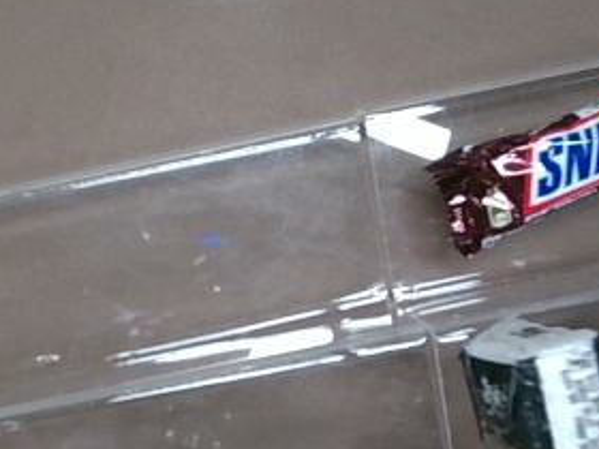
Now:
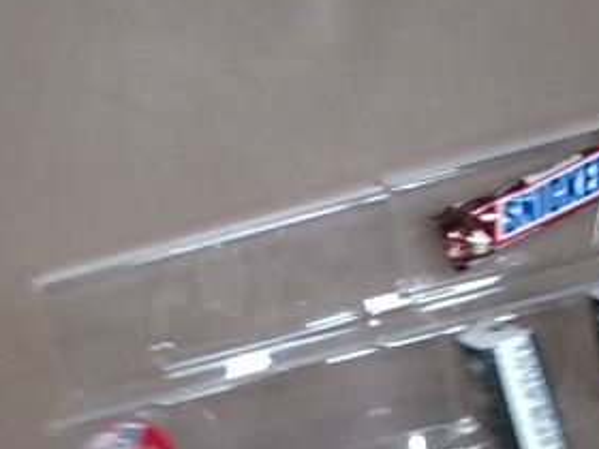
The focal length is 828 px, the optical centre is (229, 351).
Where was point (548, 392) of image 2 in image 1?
out of view
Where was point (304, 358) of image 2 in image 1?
[221, 379]
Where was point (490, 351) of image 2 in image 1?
[523, 367]
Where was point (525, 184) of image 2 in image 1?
[577, 119]
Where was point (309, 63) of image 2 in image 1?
out of view
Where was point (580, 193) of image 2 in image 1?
out of view
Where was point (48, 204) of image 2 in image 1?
out of view
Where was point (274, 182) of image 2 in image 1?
[190, 108]
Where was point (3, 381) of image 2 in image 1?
out of view
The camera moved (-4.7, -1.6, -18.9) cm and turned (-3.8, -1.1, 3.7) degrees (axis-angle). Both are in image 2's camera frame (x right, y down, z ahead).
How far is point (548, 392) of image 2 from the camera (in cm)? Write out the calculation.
In image 1: out of view, so can't triangulate
Estimated depth ≈ 40.9 cm
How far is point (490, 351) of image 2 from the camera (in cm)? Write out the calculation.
In image 1: (523, 367)
Lens distortion: small
Without the rotation = (523, 367) rotated by (3.8, 1.1, -3.7) degrees = (540, 292)
Parallax in y = 292 − 351 = -59 px
Pixels from centre = 292 − 351 = -59 px
Depth = (focal length × move down − pixels from centre × move ahead) / parallax = (828 × (-1.6) − (-59) × (-18.9)) / (-59) = (-1324.8 − 1115.1) / (-59) = -2439.9 / (-59) = 41.4 cm
